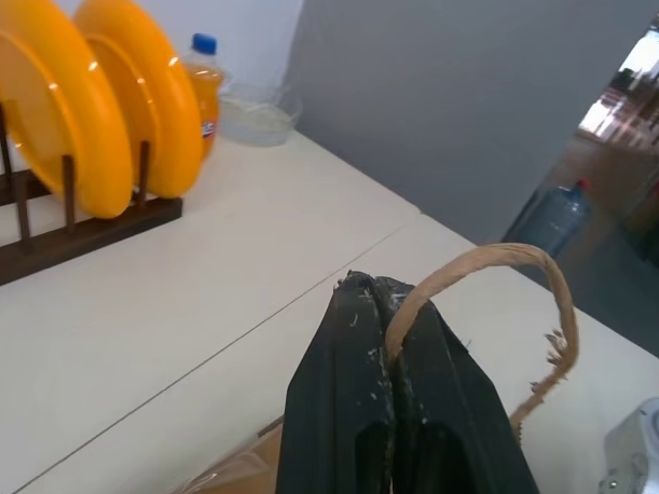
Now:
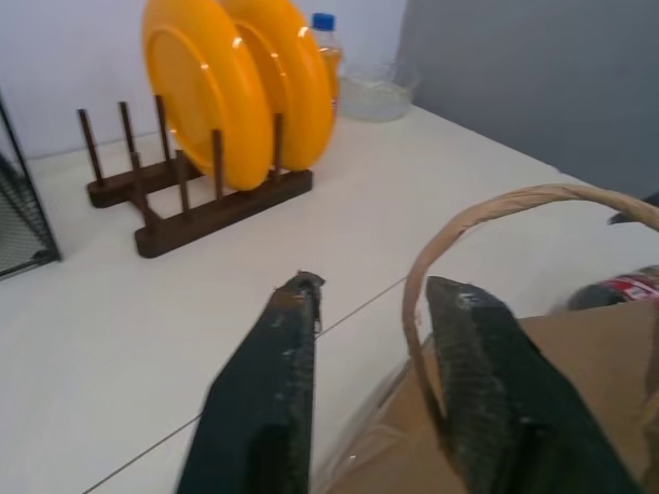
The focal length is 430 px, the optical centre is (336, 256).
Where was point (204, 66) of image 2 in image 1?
[53, 86]
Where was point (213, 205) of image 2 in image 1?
[61, 233]
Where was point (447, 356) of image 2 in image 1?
on the gripper
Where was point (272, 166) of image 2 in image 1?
[137, 189]
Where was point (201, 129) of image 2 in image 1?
[50, 147]
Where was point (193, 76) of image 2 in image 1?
[40, 92]
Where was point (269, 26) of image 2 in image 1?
[136, 49]
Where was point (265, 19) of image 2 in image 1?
[132, 42]
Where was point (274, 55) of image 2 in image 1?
[141, 81]
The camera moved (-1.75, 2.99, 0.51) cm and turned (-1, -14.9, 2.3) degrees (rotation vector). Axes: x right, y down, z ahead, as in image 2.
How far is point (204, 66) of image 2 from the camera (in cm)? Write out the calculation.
Match in image 1: (53, 86)
Lens distortion: small
Without the rotation = (53, 86) rotated by (1, 14.9, -2.3) degrees = (186, 107)
Parallax in y = 107 - 66 = 41 px
Pixels from centre = 107 - 256 = -149 px
Depth = (focal length · move down - pixels from centre · move ahead) / parallax = (430 · 2.99 - (-149) · 0.51) / 41 = (1285.7 - (-75.99)) / 41 = 1361.69 / 41 = 33.2 cm
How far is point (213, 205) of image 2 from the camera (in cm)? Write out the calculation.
Match in image 1: (61, 233)
Lens distortion: small
Without the rotation = (61, 233) rotated by (1, 14.9, -2.3) degrees = (198, 236)
Parallax in y = 236 - 205 = 31 px
Pixels from centre = 236 - 256 = -20 px
Depth = (focal length · move down - pixels from centre · move ahead) / parallax = (430 · 2.99 - (-20) · 0.51) / 31 = (1285.7 - (-10.2)) / 31 = 1295.9 / 31 = 41.8 cm
